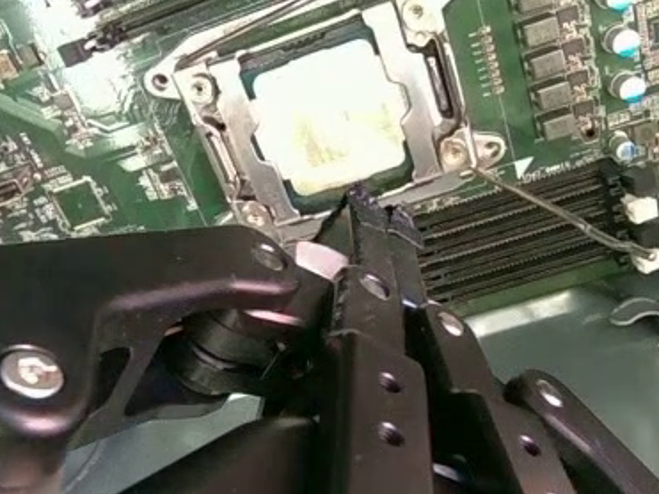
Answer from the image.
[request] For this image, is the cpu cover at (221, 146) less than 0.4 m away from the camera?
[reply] yes
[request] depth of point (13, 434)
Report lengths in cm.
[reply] The depth is 6.3 cm.
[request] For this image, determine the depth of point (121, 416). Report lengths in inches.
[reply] Estimated at 3.7 in.
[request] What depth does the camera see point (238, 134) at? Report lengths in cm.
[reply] Estimated at 22.6 cm.
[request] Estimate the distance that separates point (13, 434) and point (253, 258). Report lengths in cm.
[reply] Roughly 5.3 cm in a straight line.
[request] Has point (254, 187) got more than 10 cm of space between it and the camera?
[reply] yes
